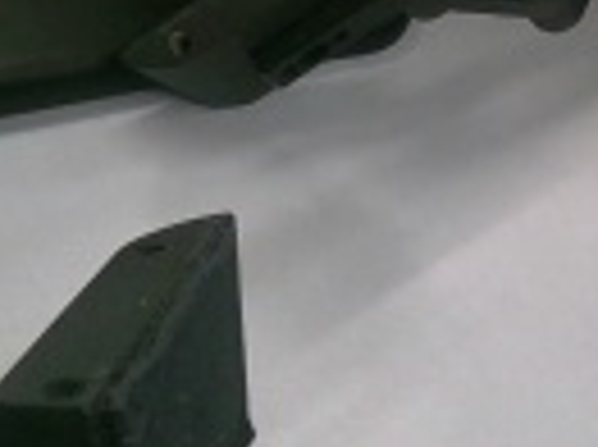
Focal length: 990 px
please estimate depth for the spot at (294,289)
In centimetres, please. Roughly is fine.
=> Estimated at 17 cm.
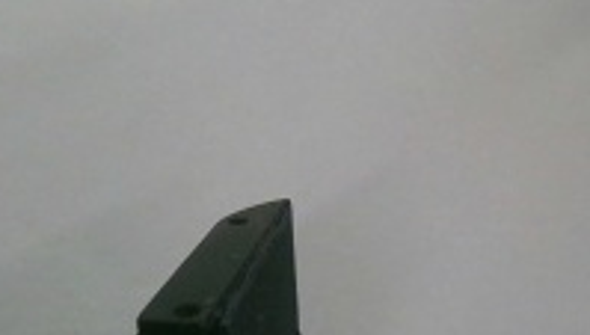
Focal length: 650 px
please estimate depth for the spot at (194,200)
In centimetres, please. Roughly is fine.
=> Estimated at 17 cm.
